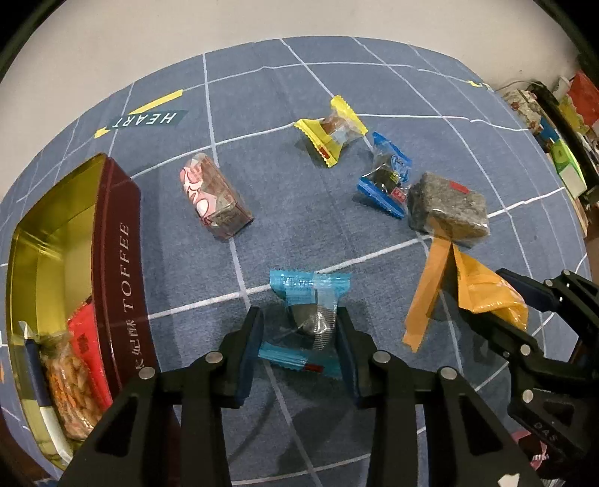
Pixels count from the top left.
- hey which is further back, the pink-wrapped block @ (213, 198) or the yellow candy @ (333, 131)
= yellow candy
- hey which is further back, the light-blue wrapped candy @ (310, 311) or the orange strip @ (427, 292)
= orange strip
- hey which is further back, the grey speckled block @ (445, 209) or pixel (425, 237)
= pixel (425, 237)
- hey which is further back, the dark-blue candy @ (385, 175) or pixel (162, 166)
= pixel (162, 166)
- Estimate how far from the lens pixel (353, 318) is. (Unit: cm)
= 12.8
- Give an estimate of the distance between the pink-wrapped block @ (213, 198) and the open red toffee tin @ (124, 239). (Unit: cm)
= 7.1
